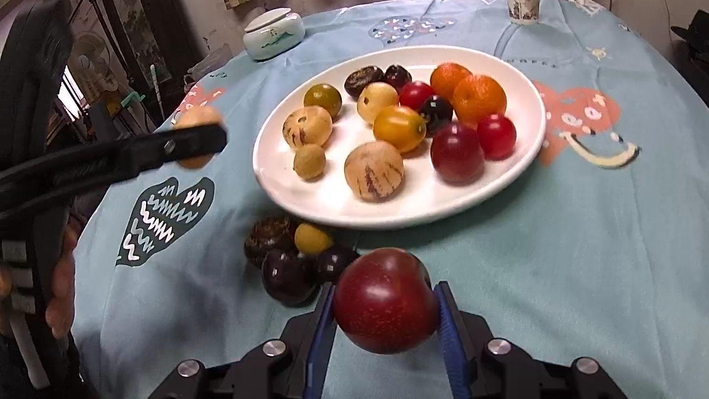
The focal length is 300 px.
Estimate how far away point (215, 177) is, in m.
0.29
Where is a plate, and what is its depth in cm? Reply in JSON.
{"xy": [441, 208], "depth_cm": 16.5}
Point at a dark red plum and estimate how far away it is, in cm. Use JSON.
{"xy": [386, 299], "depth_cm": 10.0}
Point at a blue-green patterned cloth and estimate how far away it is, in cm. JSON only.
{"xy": [612, 247], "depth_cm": 15.5}
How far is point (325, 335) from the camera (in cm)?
9.2
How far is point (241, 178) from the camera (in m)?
0.28
